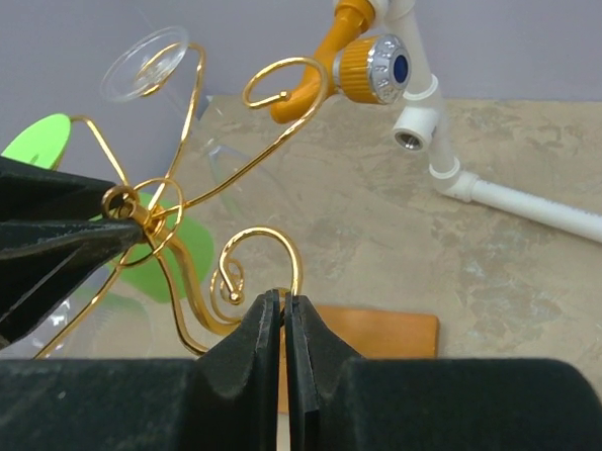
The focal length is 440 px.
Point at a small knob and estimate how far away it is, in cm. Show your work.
Position in the image: (371, 64)
Endpoints: (333, 69), (408, 69)
Size in the image = 408 - 333 = 75 px
Physical size ~ 4.3 cm
Depth = focal length * physical size / size in the image = 440 * 4.3 / 75 = 25.2 cm
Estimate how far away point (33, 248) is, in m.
0.175
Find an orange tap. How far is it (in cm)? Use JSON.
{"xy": [354, 10], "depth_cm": 29.1}
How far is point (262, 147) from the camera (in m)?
0.709
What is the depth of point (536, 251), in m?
0.453
